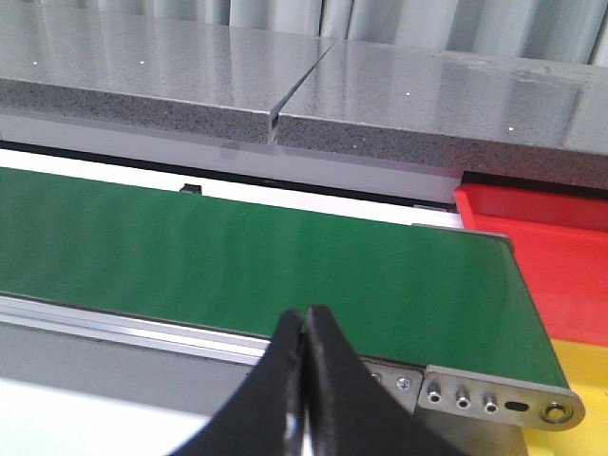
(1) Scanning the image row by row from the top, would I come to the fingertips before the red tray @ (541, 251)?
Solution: No.
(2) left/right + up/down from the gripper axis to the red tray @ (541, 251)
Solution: It's 242 millimetres to the right and 132 millimetres down in the gripper's frame.
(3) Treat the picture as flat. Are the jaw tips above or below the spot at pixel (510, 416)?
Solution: The jaw tips appear above the spot at pixel (510, 416) in the picture.
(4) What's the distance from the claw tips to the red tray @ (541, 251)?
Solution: I estimate 442 millimetres.
